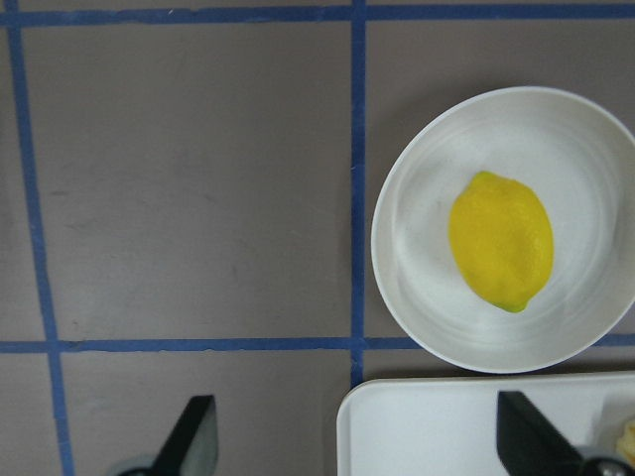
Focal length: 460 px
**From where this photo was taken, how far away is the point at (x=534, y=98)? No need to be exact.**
approx. 30 cm

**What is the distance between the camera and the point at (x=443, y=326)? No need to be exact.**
approx. 34 cm

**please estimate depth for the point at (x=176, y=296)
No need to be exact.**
approx. 35 cm

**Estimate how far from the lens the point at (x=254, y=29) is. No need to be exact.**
approx. 31 cm

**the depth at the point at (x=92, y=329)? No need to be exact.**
approx. 35 cm

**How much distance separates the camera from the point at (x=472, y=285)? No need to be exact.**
approx. 30 cm

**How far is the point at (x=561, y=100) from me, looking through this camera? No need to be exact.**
approx. 30 cm

